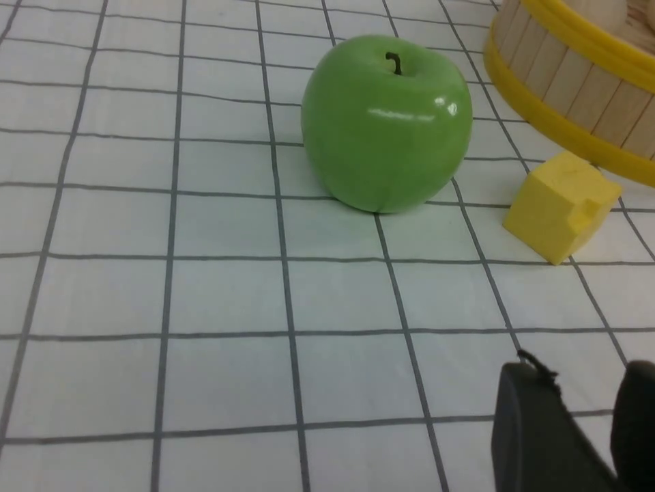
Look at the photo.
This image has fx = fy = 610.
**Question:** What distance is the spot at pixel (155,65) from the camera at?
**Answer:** Roughly 14.2 inches.

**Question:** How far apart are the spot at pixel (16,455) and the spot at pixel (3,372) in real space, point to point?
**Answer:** Roughly 1.3 inches.

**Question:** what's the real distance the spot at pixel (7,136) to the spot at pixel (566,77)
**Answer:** Roughly 11.9 inches.

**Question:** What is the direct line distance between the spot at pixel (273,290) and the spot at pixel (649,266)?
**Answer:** Roughly 7.8 inches.

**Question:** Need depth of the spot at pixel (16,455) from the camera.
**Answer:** Roughly 7.8 inches.

